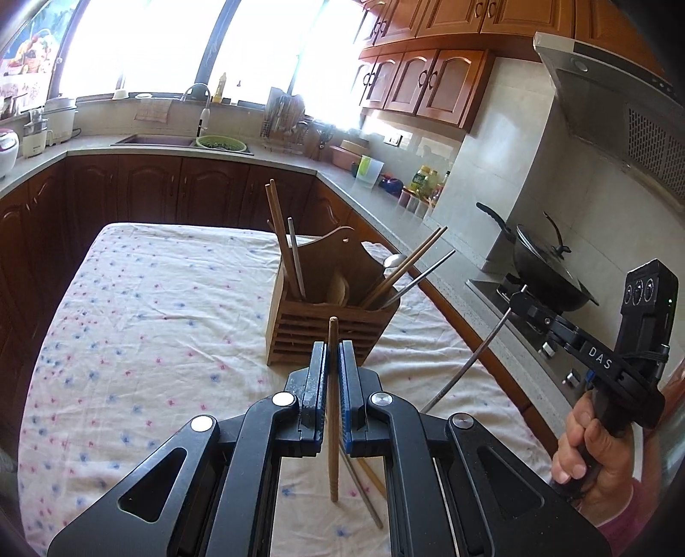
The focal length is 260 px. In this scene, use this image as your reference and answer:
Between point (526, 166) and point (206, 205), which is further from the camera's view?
point (206, 205)

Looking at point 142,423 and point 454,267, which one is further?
point 454,267

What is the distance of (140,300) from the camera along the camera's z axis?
1.102 ft

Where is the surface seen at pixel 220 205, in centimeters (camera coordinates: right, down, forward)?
(-57.1, -40.1, 126.7)

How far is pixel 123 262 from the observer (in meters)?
0.384

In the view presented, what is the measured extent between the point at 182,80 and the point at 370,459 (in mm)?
2181

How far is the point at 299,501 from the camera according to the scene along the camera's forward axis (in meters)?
0.197

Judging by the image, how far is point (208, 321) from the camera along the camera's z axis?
358mm

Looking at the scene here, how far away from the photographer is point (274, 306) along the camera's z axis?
1.022 feet

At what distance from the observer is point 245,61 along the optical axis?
1.328 meters

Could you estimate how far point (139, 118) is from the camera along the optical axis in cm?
113.4

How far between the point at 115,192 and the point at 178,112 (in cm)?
69.8

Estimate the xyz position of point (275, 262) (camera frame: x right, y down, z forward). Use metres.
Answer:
(-0.114, -0.039, 0.545)

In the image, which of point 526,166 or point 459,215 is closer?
point 526,166

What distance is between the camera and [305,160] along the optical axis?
1500mm

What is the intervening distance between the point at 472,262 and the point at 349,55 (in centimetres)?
183.5

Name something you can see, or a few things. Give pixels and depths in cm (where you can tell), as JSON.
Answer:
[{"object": "flowered tablecloth", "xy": [149, 300], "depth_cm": 34.4}, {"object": "metal chopstick", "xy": [471, 360]}, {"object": "wooden utensil holder", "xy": [325, 315]}, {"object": "sink", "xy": [153, 141]}, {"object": "wooden chopstick", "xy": [333, 411]}, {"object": "black wok", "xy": [544, 265], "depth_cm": 50.9}]

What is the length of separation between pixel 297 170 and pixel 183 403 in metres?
1.286
